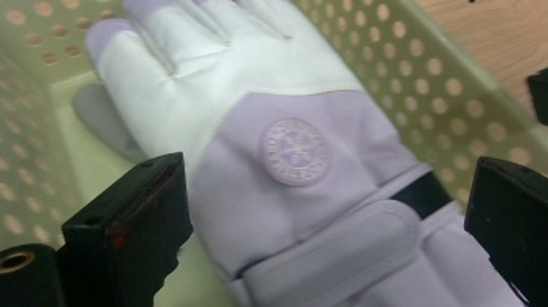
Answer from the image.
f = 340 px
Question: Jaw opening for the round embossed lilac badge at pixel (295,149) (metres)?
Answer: Approximately 0.027 m.

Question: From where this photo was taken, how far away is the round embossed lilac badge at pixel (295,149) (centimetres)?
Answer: Looks like 13.9 cm.

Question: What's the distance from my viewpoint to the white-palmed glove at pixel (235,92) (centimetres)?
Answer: Depth: 14.5 cm.

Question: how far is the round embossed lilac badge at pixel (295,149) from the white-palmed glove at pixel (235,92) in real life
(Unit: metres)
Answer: Straight line: 0.037 m.

